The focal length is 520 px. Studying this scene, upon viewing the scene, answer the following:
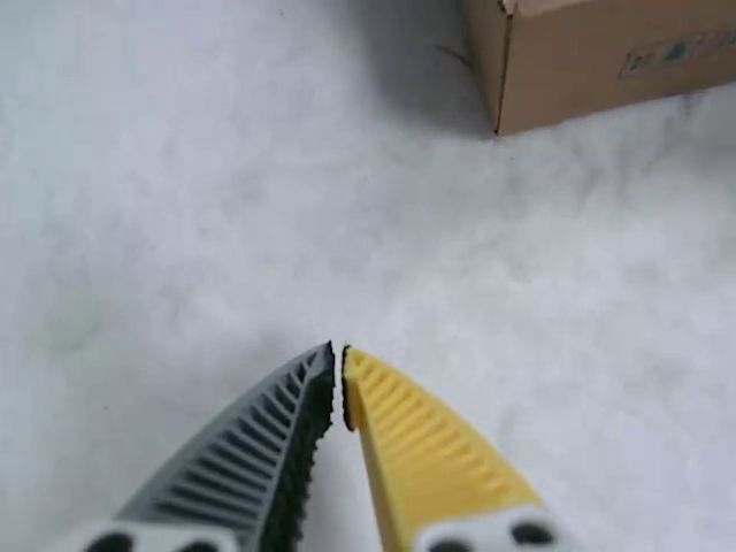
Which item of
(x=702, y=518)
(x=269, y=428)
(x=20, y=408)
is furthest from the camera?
(x=20, y=408)

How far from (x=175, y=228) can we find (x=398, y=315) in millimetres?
86

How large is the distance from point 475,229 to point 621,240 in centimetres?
4.3

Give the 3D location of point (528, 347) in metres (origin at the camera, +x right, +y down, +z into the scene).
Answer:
(0.046, 0.020, 0.151)

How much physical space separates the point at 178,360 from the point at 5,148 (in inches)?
4.77

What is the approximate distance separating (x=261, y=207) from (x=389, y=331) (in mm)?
63

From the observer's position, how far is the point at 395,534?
80 millimetres

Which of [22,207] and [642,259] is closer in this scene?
[642,259]

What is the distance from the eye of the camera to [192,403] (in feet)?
0.535

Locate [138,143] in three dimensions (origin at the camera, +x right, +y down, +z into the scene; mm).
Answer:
(-87, -51, 197)

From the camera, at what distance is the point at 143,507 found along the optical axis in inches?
3.22

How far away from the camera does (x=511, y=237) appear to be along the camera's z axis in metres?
0.161

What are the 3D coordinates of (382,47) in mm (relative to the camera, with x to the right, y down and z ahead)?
(5, -84, 191)

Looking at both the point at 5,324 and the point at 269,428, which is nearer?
the point at 269,428

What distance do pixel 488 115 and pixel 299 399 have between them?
0.117 meters

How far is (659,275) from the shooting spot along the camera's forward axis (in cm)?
15.0

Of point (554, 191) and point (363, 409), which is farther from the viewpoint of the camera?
point (554, 191)

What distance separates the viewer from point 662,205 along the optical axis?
0.156 metres

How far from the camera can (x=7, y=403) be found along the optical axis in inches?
6.85

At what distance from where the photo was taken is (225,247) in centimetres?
17.7

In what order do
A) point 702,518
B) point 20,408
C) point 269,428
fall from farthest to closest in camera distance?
point 20,408, point 702,518, point 269,428

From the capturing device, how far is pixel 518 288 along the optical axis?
0.156m

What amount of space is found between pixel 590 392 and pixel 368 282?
0.072 m
